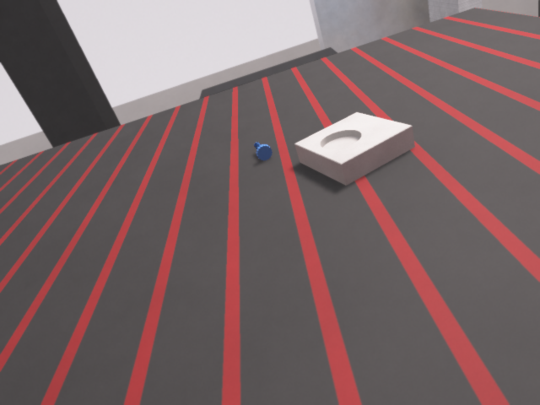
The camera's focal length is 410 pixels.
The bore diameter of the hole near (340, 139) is 0.033 m.
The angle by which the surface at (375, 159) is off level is 90°.
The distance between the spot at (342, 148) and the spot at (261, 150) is 0.088 m.
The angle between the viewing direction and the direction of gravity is 61°.
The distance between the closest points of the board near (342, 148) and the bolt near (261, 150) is 0.034 m.
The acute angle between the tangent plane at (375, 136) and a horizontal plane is 0°.
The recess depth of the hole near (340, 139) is 0.006 m.
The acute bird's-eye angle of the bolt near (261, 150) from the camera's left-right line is 72°.
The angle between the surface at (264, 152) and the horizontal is 89°.
